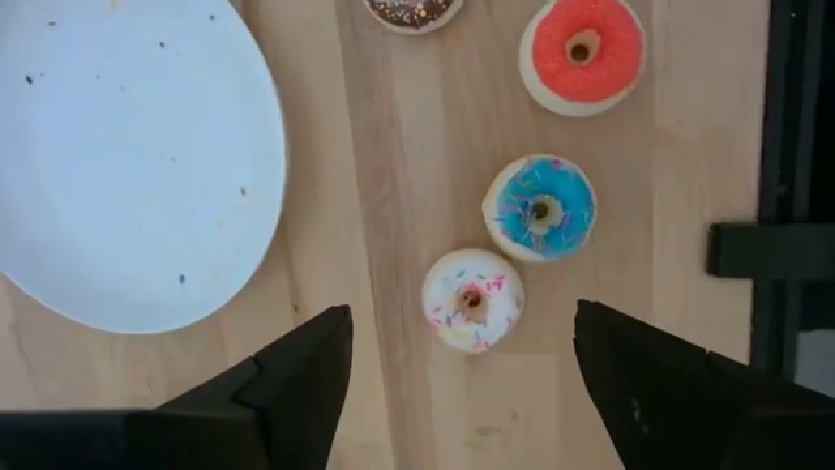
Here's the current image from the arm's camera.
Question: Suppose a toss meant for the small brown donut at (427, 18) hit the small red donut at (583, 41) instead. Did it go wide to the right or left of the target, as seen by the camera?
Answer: right

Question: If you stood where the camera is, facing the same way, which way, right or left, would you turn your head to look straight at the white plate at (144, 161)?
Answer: left

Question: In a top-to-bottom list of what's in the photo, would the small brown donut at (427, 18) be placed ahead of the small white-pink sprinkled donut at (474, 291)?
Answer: yes

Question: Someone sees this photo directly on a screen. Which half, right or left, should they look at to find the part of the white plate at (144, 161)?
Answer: left

